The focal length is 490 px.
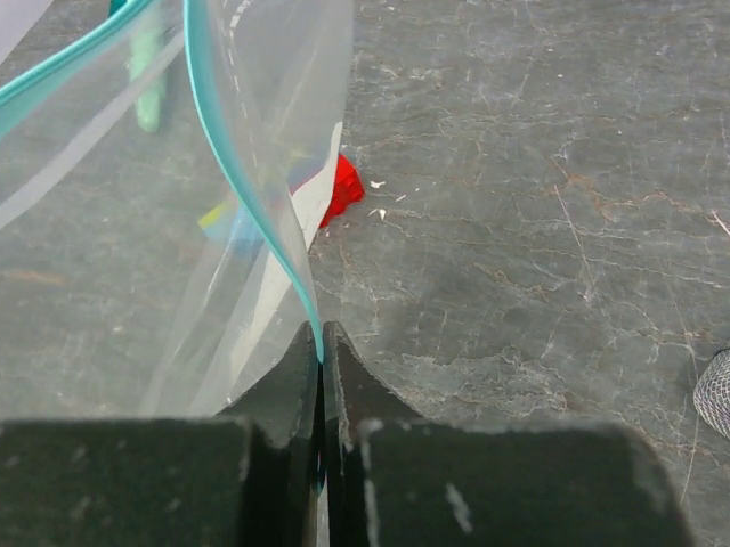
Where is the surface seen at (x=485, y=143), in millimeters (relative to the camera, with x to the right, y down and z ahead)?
(86, -94, 361)

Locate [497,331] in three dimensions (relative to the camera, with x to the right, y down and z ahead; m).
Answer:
(0.081, 0.035, 0.309)

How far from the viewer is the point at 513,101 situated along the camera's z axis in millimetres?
369

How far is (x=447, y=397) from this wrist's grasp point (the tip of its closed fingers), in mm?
173

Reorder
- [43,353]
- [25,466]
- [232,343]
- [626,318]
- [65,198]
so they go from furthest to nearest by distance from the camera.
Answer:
[65,198] > [43,353] > [232,343] > [626,318] > [25,466]

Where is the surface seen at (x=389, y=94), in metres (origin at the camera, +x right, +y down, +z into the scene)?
(0.019, -0.144, 0.397)

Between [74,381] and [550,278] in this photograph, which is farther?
[74,381]

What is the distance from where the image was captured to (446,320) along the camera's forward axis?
0.318 meters

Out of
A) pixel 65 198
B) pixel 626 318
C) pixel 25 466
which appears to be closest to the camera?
pixel 25 466

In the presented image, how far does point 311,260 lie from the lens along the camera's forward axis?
354mm

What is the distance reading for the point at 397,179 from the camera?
0.365m

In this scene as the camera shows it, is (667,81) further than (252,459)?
Yes

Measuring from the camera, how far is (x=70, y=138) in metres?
0.463

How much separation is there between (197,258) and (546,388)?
26.2cm

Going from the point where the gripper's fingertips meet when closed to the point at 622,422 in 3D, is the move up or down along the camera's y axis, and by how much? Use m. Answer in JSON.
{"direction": "down", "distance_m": 0.064}

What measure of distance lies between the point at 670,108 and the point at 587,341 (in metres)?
0.171

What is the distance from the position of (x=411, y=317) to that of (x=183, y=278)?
17.9 cm

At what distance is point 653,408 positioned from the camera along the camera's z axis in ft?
0.908

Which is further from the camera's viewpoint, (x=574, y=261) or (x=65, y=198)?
(x=65, y=198)

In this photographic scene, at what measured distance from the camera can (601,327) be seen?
29.8cm

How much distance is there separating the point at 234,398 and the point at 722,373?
0.272 metres

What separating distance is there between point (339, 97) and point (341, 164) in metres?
0.091

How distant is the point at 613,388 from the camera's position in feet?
0.933

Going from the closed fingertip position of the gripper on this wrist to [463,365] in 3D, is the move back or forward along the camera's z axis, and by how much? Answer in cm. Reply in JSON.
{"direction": "forward", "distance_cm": 15.7}

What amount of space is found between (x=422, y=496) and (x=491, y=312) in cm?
29.3

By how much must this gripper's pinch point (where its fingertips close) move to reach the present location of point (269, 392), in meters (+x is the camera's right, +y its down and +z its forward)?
(-0.004, 0.005, -0.059)

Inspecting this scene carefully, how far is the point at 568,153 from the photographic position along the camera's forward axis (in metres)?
0.344
